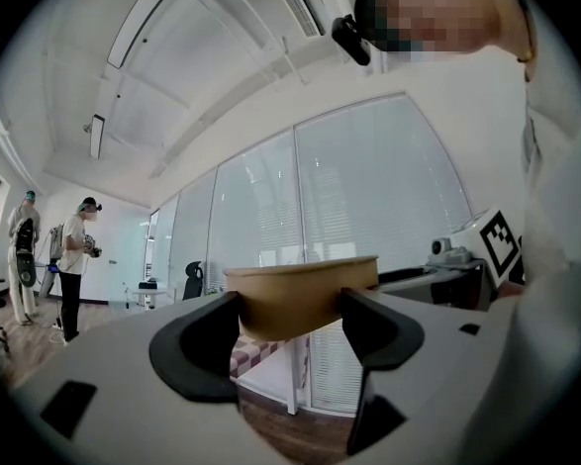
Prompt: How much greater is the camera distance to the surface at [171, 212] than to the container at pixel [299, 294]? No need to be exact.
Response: Around 2.2 m deeper.

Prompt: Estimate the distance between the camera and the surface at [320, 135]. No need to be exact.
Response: Roughly 1.1 m.

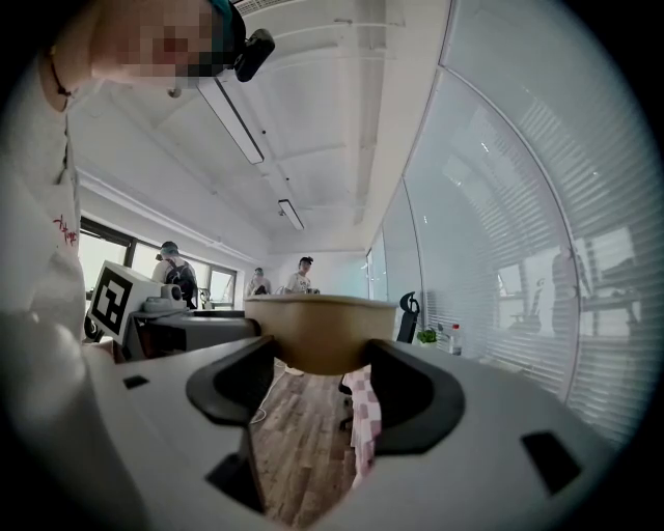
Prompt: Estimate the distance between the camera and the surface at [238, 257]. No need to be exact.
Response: Roughly 3.5 m.

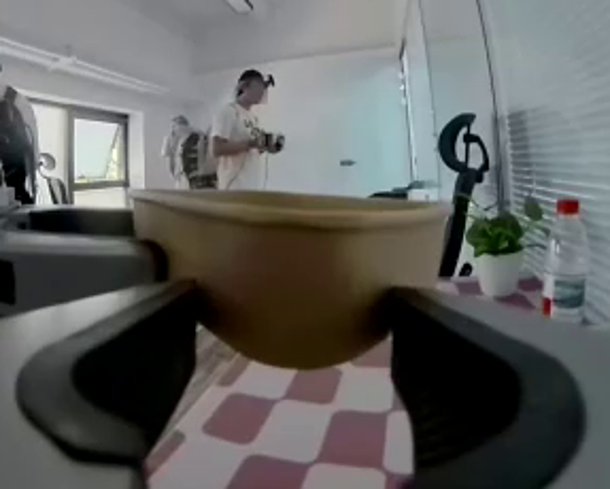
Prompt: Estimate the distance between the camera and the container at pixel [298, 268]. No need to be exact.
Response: Roughly 0.1 m.

